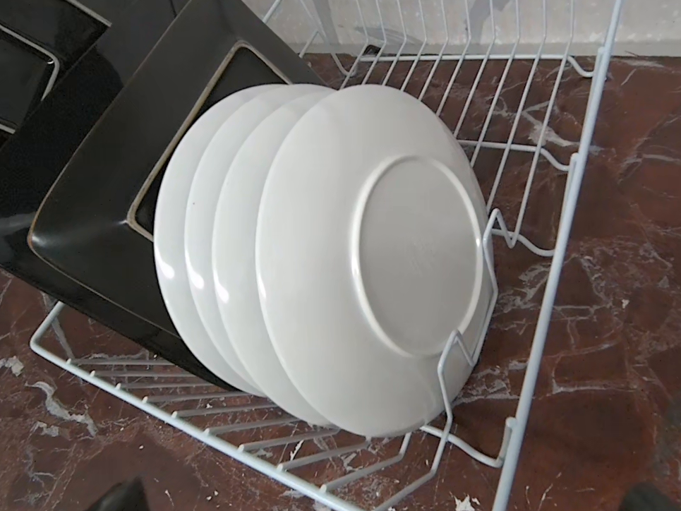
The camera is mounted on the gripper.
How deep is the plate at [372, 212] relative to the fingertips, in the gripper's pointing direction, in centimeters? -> 17
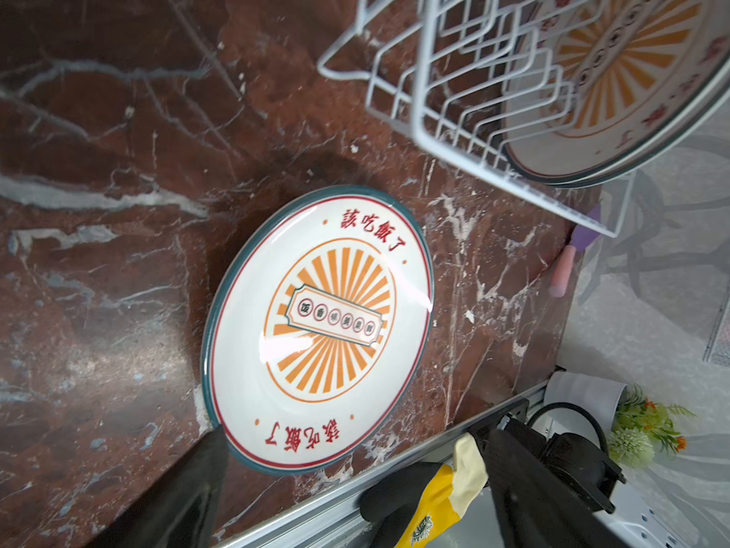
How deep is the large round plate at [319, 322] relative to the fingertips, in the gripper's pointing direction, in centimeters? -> 13
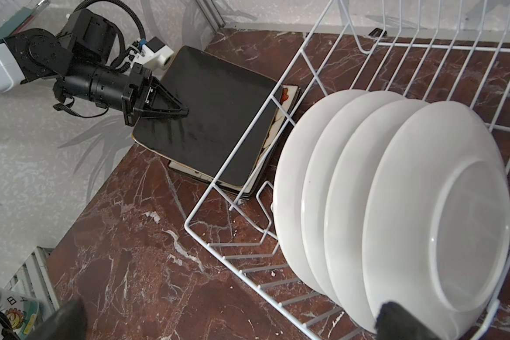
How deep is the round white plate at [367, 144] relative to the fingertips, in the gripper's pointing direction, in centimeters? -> 14
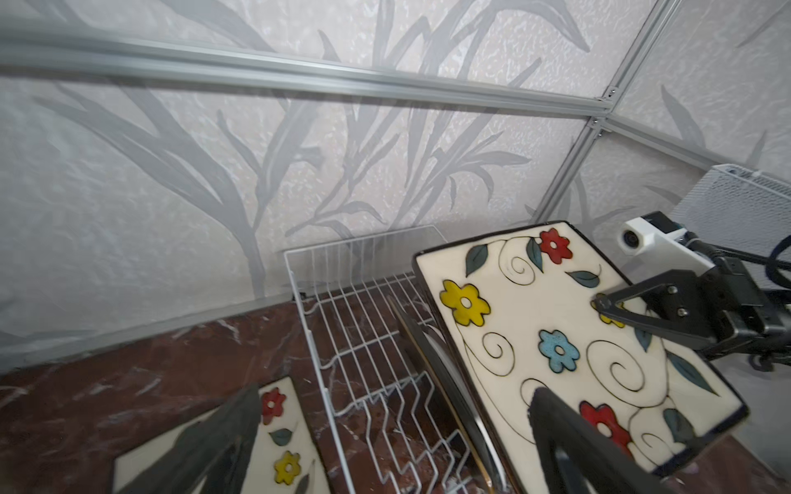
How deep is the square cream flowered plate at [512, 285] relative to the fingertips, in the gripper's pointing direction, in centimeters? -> 17
